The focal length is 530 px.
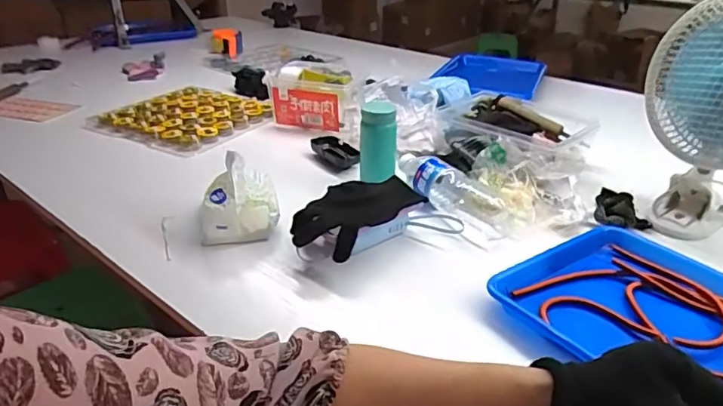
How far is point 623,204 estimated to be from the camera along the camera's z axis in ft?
2.491

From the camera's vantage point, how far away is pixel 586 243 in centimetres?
69.5

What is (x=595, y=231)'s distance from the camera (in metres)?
0.708

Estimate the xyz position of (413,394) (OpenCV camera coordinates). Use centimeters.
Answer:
(3.4, 12.4, 34.8)

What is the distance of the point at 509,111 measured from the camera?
1.001 m

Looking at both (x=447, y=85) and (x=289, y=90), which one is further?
(x=447, y=85)

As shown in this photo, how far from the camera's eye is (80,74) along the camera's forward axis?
1.446 meters

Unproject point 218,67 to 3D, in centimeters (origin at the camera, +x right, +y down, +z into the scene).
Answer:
(-40.0, -37.9, 149.5)

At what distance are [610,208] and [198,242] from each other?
57.2 centimetres

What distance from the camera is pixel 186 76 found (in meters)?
1.437

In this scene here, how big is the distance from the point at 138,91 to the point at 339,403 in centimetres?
125.6

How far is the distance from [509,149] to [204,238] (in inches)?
17.64

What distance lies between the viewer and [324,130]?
1079 mm

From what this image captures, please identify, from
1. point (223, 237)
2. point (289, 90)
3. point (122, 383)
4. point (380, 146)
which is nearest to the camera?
point (122, 383)

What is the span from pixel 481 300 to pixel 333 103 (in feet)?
1.885

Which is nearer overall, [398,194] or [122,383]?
[122,383]

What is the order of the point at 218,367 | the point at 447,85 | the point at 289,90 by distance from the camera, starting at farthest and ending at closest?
1. the point at 447,85
2. the point at 289,90
3. the point at 218,367

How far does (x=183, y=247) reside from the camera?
2.332 feet

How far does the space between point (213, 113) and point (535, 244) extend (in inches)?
28.00

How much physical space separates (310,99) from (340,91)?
0.064 m

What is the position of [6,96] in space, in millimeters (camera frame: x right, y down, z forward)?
(-801, -239, 1206)

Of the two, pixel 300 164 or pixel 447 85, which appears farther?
pixel 447 85

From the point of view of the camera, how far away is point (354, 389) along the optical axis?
33.9 cm
